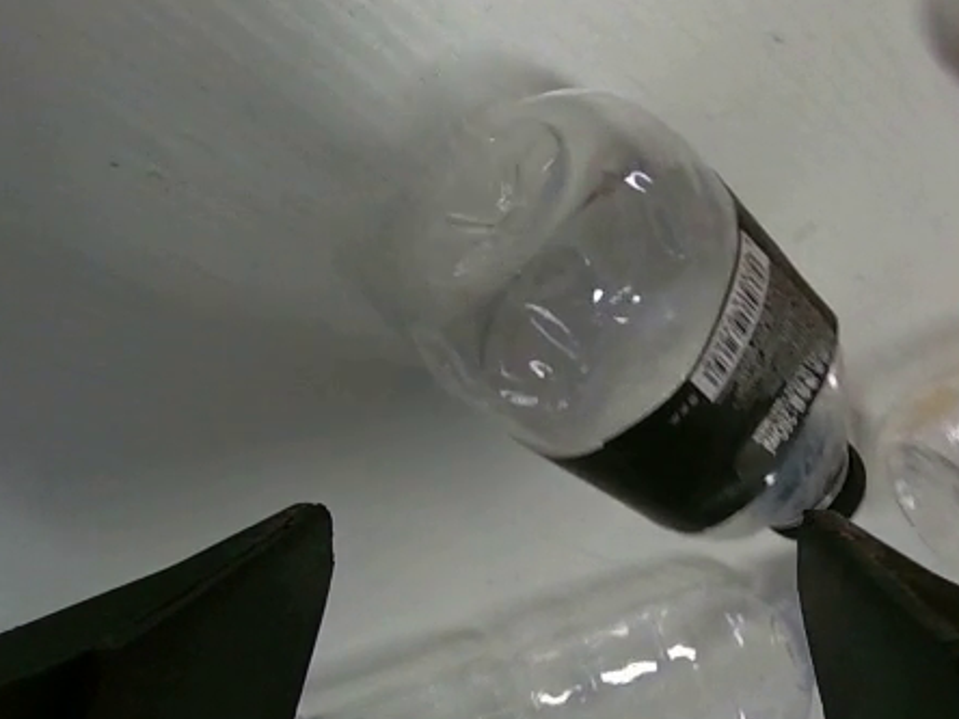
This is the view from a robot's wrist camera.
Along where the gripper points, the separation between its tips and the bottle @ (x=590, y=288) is 3cm.
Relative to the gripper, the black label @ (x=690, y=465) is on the right.
